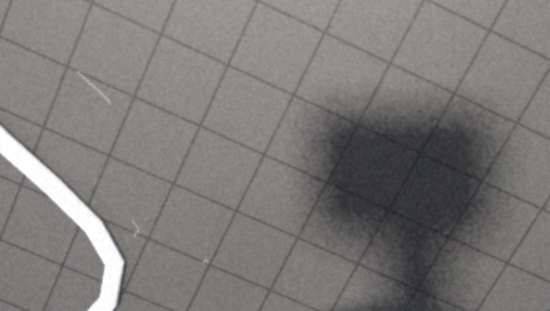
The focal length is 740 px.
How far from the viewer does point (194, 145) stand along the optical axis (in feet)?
0.583

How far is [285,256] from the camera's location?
0.187 m

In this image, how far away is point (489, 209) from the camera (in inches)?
7.02

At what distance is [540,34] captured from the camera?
161mm

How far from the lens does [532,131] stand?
17.0cm

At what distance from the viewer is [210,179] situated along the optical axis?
181mm
